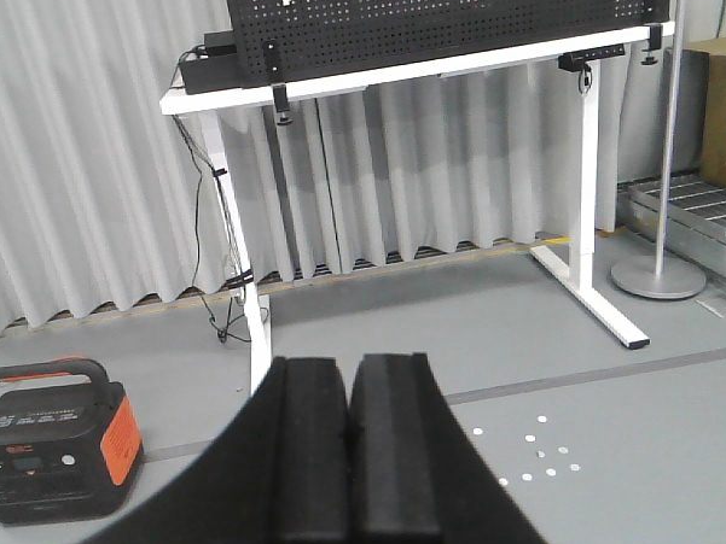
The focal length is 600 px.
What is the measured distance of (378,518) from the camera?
0.272 feet

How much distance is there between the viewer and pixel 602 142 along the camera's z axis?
2.186m

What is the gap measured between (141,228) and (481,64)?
1314mm

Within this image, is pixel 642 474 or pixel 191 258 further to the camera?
pixel 191 258

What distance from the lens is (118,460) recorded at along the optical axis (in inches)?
51.81

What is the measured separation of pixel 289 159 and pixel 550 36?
97.5 cm

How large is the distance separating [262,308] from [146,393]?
0.472m

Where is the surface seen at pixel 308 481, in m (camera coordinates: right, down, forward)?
(-0.008, 0.031, 0.090)

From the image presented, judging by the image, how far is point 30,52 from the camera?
1816mm

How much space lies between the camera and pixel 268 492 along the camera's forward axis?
0.277 ft

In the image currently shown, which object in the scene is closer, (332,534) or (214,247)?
(332,534)

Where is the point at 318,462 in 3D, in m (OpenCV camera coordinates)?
(-0.007, 0.030, 0.094)

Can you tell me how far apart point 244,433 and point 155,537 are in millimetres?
27

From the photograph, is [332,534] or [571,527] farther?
[571,527]

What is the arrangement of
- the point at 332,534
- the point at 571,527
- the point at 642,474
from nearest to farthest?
the point at 332,534
the point at 571,527
the point at 642,474

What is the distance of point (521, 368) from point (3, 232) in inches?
68.37

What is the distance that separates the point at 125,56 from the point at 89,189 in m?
0.462

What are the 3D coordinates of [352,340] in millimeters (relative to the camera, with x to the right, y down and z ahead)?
(-34, 216, 1881)

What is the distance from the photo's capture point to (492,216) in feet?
7.417

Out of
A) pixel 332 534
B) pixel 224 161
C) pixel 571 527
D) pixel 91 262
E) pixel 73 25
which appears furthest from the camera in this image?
pixel 91 262

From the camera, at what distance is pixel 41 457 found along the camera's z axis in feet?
4.089

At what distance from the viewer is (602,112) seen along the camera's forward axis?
2.147 metres

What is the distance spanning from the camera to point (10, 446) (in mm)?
1232
